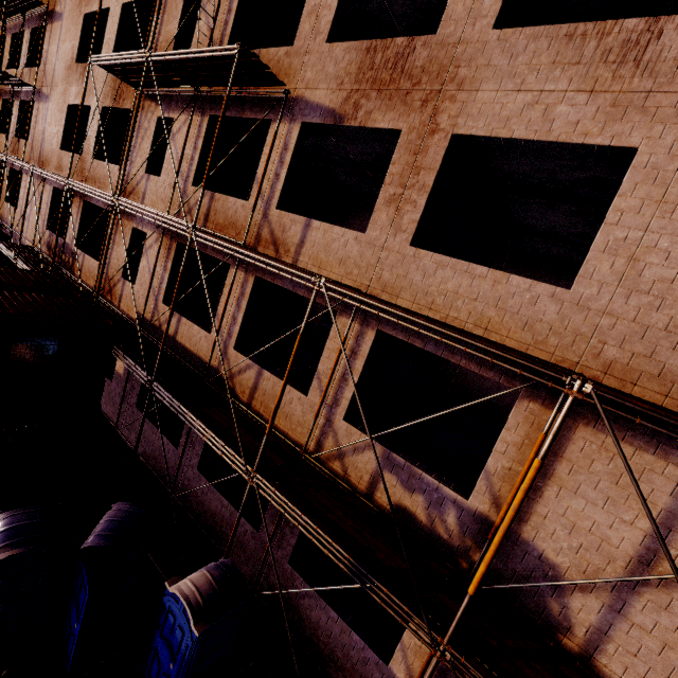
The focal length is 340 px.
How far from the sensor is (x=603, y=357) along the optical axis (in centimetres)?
513

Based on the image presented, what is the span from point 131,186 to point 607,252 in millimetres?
15043

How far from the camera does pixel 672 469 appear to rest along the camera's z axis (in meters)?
4.69

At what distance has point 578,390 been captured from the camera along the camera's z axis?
3.86 m

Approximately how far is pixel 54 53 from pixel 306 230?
68.8ft

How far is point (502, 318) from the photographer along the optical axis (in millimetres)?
5895

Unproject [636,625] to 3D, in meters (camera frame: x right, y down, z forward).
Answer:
(4.25, 4.10, 4.85)

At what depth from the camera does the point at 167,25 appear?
11.9 m

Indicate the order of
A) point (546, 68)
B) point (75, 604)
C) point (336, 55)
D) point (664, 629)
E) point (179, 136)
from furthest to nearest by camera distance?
point (179, 136), point (336, 55), point (75, 604), point (546, 68), point (664, 629)

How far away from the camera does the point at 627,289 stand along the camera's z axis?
5004 millimetres

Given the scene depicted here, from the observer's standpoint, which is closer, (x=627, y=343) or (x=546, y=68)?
(x=627, y=343)

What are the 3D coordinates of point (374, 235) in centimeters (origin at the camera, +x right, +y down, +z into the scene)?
(76, -222, 730)

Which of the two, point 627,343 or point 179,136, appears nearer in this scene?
point 627,343

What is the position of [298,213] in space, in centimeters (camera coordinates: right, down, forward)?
(-186, -574, 1550)

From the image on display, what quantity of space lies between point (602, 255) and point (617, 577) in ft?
15.4

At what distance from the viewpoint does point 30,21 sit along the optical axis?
20.0 meters

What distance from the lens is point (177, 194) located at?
11336 millimetres

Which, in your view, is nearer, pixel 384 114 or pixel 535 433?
pixel 535 433

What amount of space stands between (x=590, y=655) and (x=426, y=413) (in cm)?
860

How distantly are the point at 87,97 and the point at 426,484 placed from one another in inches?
826

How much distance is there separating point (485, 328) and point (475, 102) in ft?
13.8

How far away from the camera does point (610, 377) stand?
5078 mm

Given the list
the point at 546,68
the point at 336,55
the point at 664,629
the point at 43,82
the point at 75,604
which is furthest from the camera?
the point at 43,82
